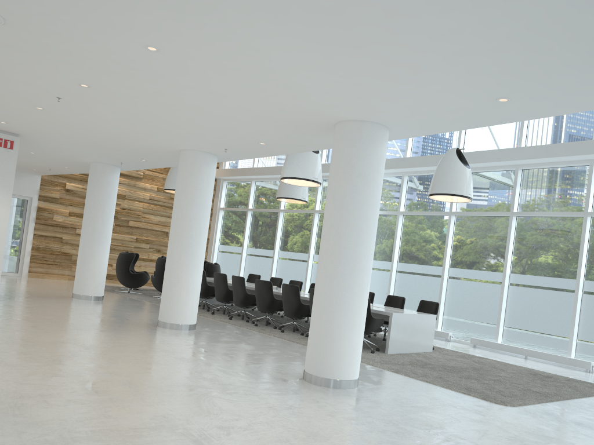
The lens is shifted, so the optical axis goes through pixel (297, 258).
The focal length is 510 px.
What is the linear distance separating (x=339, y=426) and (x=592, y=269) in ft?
27.5

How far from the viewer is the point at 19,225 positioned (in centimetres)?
1527

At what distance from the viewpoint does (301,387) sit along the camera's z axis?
5.70 meters

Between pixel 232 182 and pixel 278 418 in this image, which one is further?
pixel 232 182

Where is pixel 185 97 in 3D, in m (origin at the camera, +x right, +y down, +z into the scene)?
(-1.28, -1.85, 5.92)

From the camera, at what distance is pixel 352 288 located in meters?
5.92

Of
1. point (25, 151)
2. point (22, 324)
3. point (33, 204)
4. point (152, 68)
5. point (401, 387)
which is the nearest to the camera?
point (152, 68)

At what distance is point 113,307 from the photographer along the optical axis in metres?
10.7

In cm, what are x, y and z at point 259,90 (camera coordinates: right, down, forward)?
(-39, -175, 535)

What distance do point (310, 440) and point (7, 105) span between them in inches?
257

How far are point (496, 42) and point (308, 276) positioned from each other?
42.2ft

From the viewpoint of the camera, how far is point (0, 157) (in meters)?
9.26

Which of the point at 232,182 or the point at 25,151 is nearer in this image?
the point at 25,151

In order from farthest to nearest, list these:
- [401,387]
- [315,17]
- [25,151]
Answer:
[25,151]
[401,387]
[315,17]

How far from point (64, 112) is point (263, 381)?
4830 millimetres

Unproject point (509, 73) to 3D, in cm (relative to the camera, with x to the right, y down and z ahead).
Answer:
(172, -150, 418)

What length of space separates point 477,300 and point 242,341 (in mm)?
6535

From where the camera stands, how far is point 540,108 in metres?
4.85

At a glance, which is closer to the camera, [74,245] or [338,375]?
[338,375]

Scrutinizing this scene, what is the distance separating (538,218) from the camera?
11450mm

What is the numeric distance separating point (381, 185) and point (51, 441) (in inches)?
170

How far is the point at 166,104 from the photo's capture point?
20.7 ft

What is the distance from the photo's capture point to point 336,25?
3739 mm
